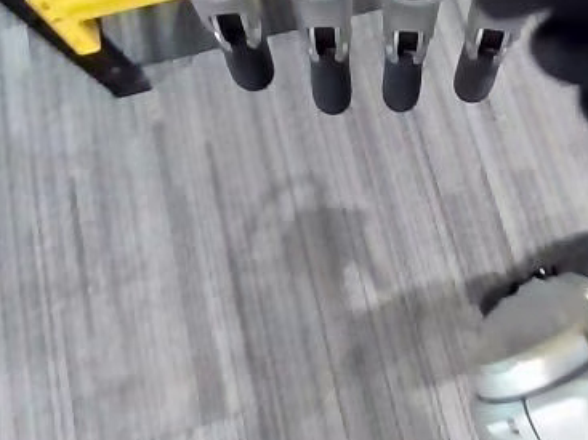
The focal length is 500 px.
Let me check the distance from the surface at [587, 90] to the surface at [377, 359].

0.582 m

What's the spatial distance between the surface at [327, 418] and the surface at [164, 316]?

0.241 m

Is the surface at [327, 418] further back in the scene than the surface at [100, 117]?

No

In terms of distance from the camera, by what margin does the surface at [82, 389] exceed the surface at [587, 90]?

0.613 m

